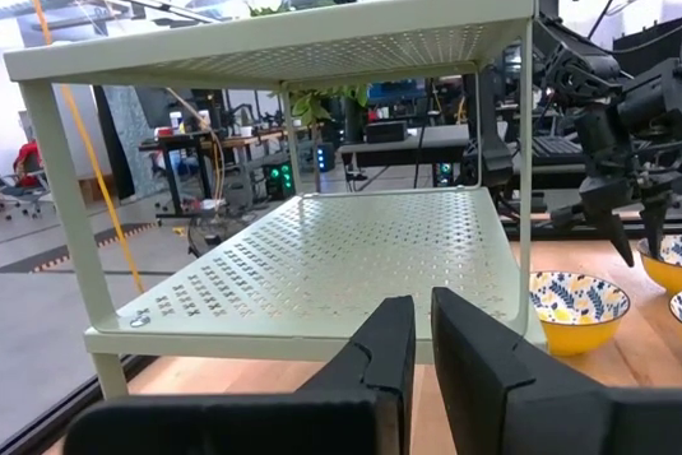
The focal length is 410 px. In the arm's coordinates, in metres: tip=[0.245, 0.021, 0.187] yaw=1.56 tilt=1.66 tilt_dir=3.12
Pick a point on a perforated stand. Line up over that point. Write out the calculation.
Perforated stand: pixel (335, 238)
Spot straight below the gripper: below the picture
Offset right in the picture ≈ -0.045 m
Offset up in the picture ≈ 0.217 m
Picture right, in the arm's axes = (cos(yaw), sin(yaw)) = (cos(1.56), sin(1.56)) = (0.011, 1.000)
Picture up, in the arm's axes = (-sin(yaw), cos(yaw)) = (-1.000, 0.011)
Move = offset right × picture right + offset up × picture up = -0.045 × (0.011, 1.000) + 0.217 × (-1.000, 0.011) = (-0.217, -0.043) m
Target = tip + move = (0.245, 0.021) + (-0.217, -0.043) = (0.028, -0.022) m
Length of the move = √((-0.217)² + (-0.043)²) = 0.221 m
Already lined up (within 0.02 m)? 0.221 ≥ 0.02, so no
